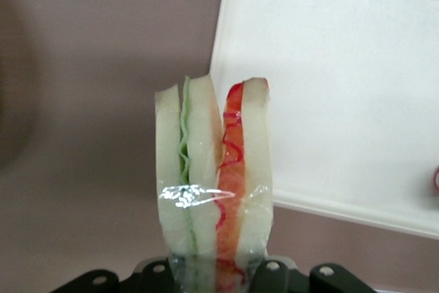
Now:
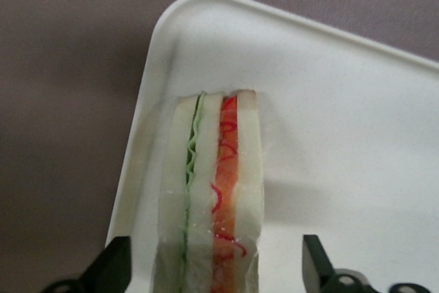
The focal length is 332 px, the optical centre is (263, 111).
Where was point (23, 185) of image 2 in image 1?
[154, 82]
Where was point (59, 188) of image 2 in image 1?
[174, 82]
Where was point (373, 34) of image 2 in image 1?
out of view
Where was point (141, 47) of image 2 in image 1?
out of view
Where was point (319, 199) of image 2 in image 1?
[329, 74]
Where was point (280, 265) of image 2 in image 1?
[309, 120]
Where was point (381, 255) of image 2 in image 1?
[372, 109]
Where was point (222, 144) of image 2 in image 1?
moved
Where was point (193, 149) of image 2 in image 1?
moved
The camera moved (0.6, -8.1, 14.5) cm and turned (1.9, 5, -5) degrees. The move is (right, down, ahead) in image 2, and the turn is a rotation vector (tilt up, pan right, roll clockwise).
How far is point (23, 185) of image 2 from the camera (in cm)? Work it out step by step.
Match in image 1: (154, 82)
Lens distortion: small
Corrected for the turn = (154, 82) rotated by (-1.9, -5, 5) degrees = (124, 81)
Parallax in y = 81 - 185 = -104 px
Pixels from centre = 81 - 111 = -30 px
Depth = (focal length * move down - pixels from centre * move ahead) / parallax = (332 * (-8.1) - (-30) * 14.5) / (-104) = (-2689.2 - (-435)) / (-104) = -2254.2 / (-104) = 21.7 cm
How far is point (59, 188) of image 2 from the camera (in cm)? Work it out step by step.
Match in image 1: (174, 82)
Lens distortion: small
Corrected for the turn = (174, 82) rotated by (-1.9, -5, 5) degrees = (145, 83)
Parallax in y = 83 - 188 = -105 px
Pixels from centre = 83 - 111 = -28 px
Depth = (focal length * move down - pixels from centre * move ahead) / parallax = (332 * (-8.1) - (-28) * 14.5) / (-105) = (-2689.2 - (-406)) / (-105) = -2283.2 / (-105) = 21.7 cm
